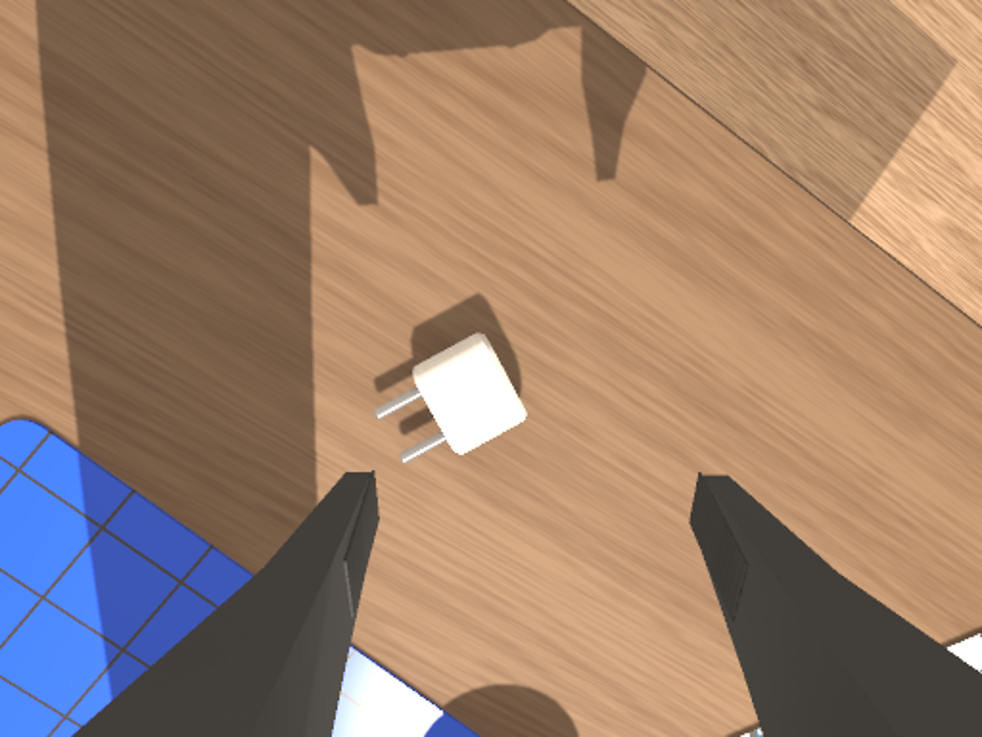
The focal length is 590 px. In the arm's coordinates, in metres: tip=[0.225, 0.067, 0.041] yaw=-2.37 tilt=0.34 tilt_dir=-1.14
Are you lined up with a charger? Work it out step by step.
Charger: pixel (461, 398)
Going straight down, the gripper lands at: (498, 425)
Error right in the picture ≈ -0.014 m
Error up in the picture ≈ 0.010 m
Picture right, in the arm's axes = (cos(yaw), sin(yaw)) = (cos(-2.37), sin(-2.37)) = (-0.717, -0.697)
Picture up, in the arm's axes = (-sin(yaw), cos(yaw)) = (0.697, -0.717)
Move = error right × picture right + error up × picture up = -0.014 × (-0.717, -0.697) + 0.010 × (0.697, -0.717) = (0.017, 0.003) m
Goal = tip + move = (0.225, 0.067) + (0.017, 0.003) = (0.242, 0.070) m
Distance to move = √(0.017² + 0.003²) = 0.017 m
Lined up (within 0.02 m)? 0.017 < 0.02, so yes
